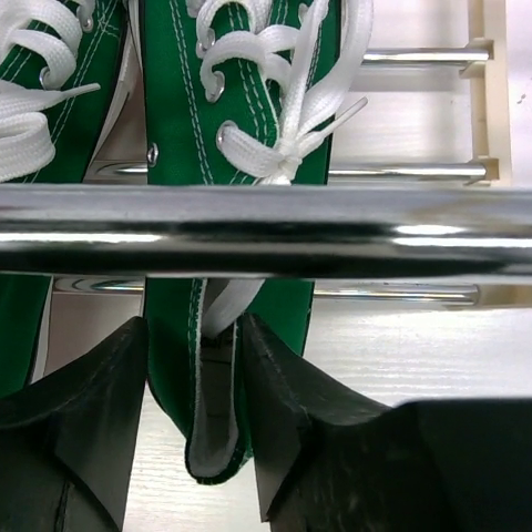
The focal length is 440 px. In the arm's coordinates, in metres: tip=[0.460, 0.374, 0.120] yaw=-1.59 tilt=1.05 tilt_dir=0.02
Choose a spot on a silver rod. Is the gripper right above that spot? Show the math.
Silver rod: at (207, 227)
Spot straight below the gripper: (194, 325)
Gap right in the picture ≈ 0.009 m
Gap up in the picture ≈ 0.022 m
Picture right, in the arm's axes = (cos(yaw), sin(yaw)) = (cos(-1.59), sin(-1.59)) = (-0.019, -1.000)
Picture up, in the arm's axes = (-sin(yaw), cos(yaw)) = (1.000, -0.019)
Move = gap right × picture right + gap up × picture up = 0.009 × (-0.019, -1.000) + 0.022 × (1.000, -0.019) = (0.022, -0.009) m
Target = tip + move = (0.460, 0.374) + (0.022, -0.009) = (0.482, 0.365) m
Length of the move = √(0.022² + (-0.009)²) = 0.024 m
Lined up (within 0.02 m)? 0.024 ≥ 0.02, so no
